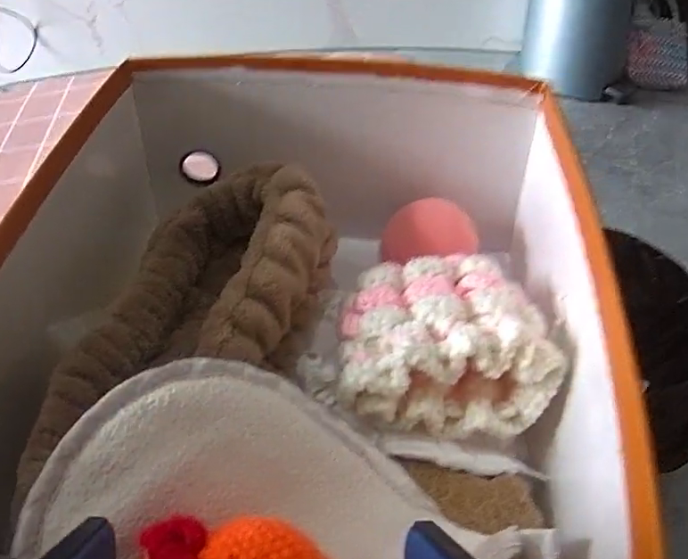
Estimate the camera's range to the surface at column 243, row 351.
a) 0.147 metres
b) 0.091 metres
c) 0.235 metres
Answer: c) 0.235 metres
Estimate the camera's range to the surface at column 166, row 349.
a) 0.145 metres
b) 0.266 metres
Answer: b) 0.266 metres
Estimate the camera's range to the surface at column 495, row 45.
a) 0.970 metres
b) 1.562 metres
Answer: b) 1.562 metres
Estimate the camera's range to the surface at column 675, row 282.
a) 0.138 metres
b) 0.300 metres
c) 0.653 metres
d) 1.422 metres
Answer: c) 0.653 metres
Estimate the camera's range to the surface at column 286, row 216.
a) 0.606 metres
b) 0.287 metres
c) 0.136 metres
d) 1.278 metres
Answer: b) 0.287 metres
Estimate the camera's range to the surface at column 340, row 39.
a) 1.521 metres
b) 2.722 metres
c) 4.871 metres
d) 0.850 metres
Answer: a) 1.521 metres
